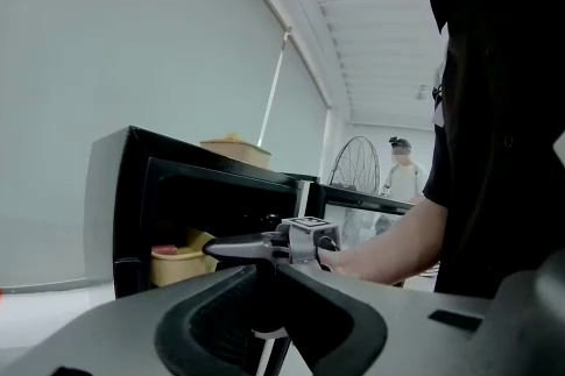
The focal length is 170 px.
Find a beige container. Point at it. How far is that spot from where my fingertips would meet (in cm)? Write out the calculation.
Where the fingertips would meet: pixel (279, 259), depth ≈ 11.0 cm
Beige container: pixel (232, 147), depth ≈ 32.2 cm
Forward = object depth - fingertip depth = 32.2 - 11.0 = 21.2 cm
Right of the fingertips ≈ -7.3 cm
Down from the fingertips ≈ -11.2 cm
Straight-line distance = √(forward² + right² + down²) = √(21.2² + (-7.3)² + (-11.2)²) = 25.1 cm
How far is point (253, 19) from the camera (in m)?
1.049
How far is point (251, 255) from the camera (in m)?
0.207
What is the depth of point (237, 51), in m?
1.014
